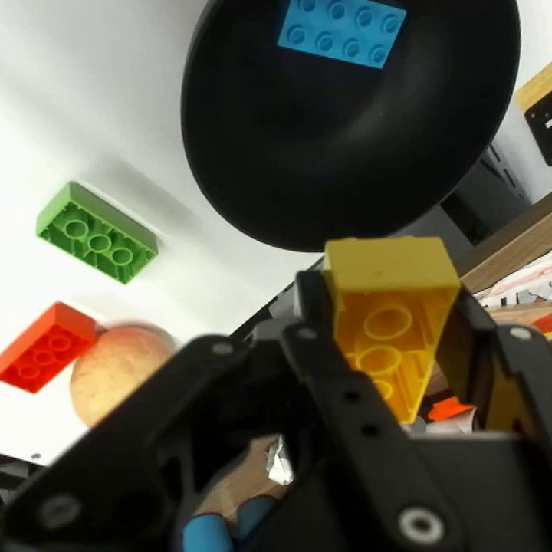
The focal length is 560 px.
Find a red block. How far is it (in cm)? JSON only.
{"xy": [47, 347], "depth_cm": 37.5}
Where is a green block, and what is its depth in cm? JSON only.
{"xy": [98, 234], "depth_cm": 32.5}
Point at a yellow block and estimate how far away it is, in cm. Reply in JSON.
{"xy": [396, 268], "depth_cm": 15.1}
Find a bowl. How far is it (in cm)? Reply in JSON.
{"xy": [319, 169], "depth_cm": 34.5}
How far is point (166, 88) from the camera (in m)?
0.306
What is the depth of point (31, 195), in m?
0.323
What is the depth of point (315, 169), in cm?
34.5
